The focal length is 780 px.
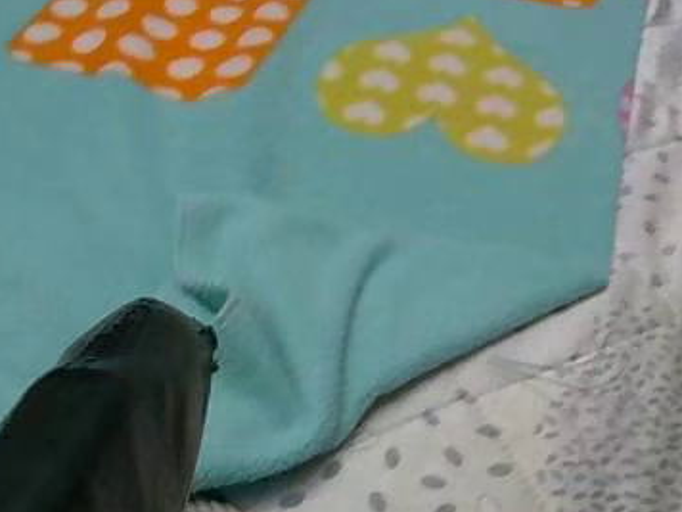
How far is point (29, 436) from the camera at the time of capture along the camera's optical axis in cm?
6.7

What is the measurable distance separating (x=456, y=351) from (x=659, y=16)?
1.009ft

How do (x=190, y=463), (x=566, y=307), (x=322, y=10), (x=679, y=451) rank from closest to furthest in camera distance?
(x=190, y=463), (x=679, y=451), (x=566, y=307), (x=322, y=10)

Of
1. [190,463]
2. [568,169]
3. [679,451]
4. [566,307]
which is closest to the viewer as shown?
[190,463]

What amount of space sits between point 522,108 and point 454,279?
0.132 m

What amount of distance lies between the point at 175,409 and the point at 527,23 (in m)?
0.432

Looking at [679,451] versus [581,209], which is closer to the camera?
[679,451]

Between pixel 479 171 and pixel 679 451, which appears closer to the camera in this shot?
pixel 679 451

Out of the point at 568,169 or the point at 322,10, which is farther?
the point at 322,10

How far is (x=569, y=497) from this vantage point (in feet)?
0.857

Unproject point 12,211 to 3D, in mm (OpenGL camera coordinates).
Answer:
(-136, 17, -343)

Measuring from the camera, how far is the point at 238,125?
15.33 inches

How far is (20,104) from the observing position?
0.395 metres

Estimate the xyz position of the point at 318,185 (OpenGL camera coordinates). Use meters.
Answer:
(-0.010, 0.031, -0.362)

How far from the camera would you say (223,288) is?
0.305 m

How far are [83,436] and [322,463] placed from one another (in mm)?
209

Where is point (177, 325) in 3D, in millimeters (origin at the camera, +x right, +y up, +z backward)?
(-19, -8, -96)

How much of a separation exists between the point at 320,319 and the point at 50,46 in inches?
9.18

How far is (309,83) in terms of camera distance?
0.418m

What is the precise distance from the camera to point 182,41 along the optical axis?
0.439m

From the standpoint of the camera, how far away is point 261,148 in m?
0.379

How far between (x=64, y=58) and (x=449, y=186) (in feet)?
0.688

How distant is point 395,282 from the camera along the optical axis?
320 mm
